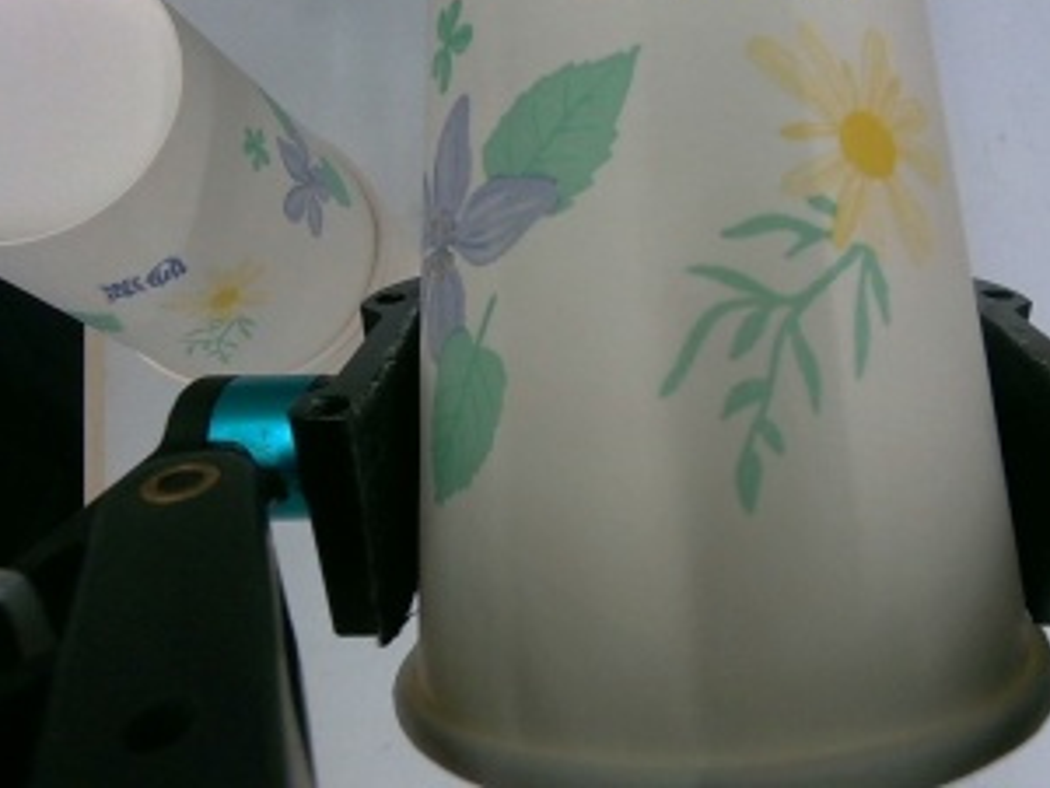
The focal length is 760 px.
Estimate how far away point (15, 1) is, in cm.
12.5
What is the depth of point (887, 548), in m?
0.064
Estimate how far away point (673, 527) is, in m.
0.061
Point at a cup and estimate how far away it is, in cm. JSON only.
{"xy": [103, 166], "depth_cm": 11.8}
